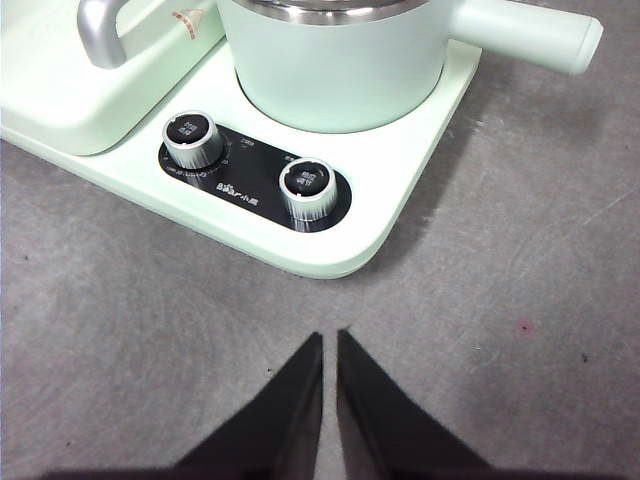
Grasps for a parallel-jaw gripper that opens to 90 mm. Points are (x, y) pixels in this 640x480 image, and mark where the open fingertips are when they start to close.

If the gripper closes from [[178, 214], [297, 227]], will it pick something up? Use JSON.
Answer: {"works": false, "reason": "slips"}

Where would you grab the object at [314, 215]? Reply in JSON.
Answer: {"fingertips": [[264, 198], [354, 188]]}

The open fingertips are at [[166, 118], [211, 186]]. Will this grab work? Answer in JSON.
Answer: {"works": true}

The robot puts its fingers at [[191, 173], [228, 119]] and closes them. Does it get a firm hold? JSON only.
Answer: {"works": false, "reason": "blocked"}

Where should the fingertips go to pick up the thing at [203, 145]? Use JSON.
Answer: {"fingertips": [[153, 137], [240, 158]]}

